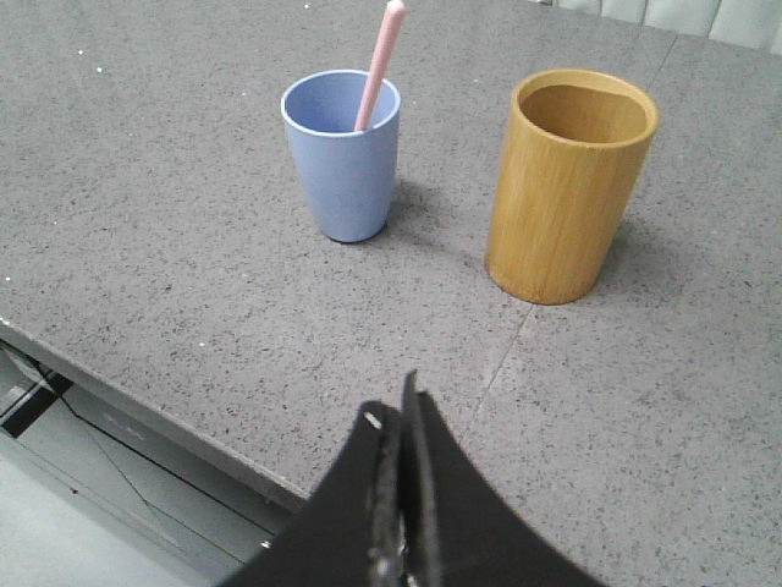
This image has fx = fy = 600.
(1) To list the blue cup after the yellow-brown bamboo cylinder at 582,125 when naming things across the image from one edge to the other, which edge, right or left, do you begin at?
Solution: right
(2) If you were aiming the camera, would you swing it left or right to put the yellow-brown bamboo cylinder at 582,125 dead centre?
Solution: right
